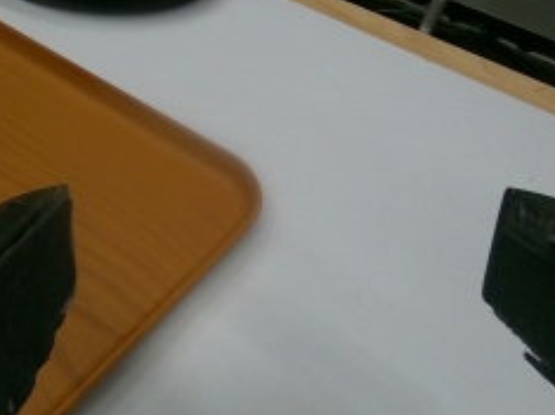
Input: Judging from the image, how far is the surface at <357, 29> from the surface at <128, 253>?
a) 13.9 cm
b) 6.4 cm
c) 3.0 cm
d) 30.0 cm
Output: d)
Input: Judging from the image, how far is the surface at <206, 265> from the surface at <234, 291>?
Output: 1.7 cm
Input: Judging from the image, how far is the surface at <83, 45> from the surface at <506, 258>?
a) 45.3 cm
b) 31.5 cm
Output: b)
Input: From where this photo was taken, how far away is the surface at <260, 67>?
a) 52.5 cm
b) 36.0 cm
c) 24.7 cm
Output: b)
